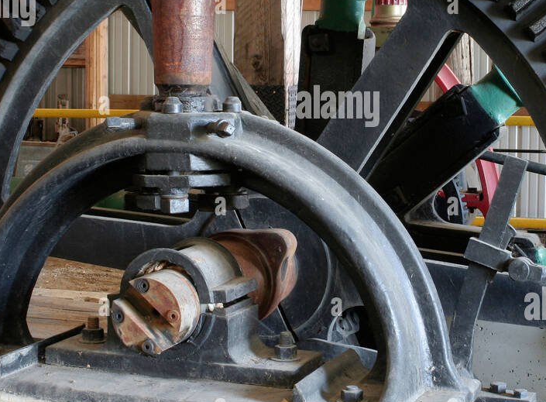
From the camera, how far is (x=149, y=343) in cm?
102

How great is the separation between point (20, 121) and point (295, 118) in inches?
30.6

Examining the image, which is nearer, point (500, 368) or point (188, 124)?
point (188, 124)

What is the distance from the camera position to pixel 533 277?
1076 mm

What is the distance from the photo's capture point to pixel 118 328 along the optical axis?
102 centimetres

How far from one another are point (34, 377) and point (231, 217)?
52cm

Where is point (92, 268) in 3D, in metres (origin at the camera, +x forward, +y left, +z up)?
(6.04, 1.24, -0.46)

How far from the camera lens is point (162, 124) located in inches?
39.6

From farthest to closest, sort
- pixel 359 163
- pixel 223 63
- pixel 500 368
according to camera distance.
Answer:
pixel 500 368
pixel 223 63
pixel 359 163

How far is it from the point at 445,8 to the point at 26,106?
812 mm

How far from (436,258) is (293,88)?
31.4 inches

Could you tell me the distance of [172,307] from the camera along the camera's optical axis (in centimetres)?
99

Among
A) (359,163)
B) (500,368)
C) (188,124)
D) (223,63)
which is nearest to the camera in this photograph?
(188,124)

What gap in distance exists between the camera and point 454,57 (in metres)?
5.48

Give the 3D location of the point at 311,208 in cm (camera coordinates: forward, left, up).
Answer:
(98, -4, -1)

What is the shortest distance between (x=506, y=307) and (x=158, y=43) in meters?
0.87

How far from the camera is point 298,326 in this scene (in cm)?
149

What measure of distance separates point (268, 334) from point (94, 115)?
12.5 feet

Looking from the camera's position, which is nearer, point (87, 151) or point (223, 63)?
point (87, 151)

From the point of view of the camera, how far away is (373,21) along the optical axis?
14.2ft

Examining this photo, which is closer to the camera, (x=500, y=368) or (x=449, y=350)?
(x=449, y=350)

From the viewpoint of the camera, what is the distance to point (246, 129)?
1.04m

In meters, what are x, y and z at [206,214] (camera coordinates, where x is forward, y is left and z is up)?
(1.59, 0.12, -0.02)
